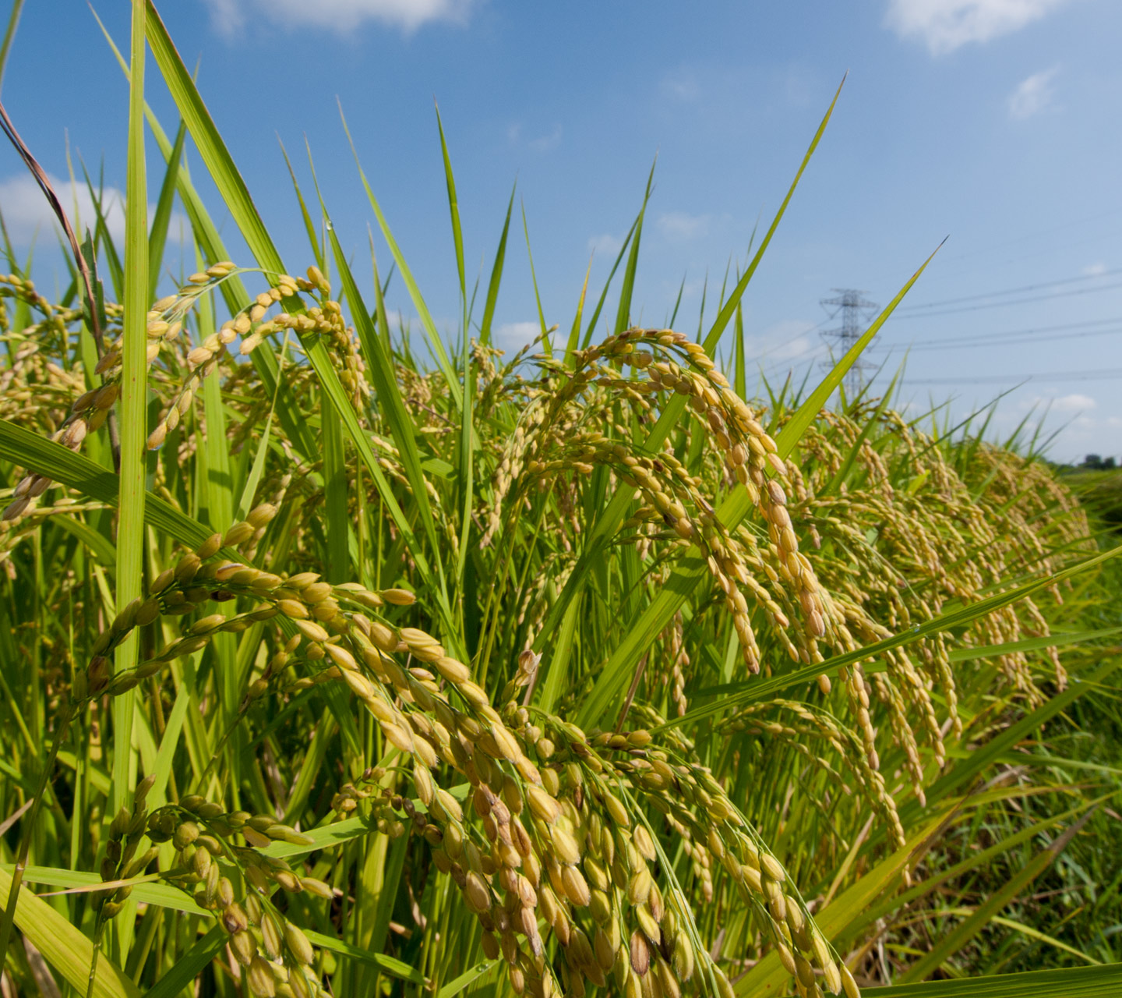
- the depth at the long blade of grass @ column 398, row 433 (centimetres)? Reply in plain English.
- Somewhere near 42.0 cm.
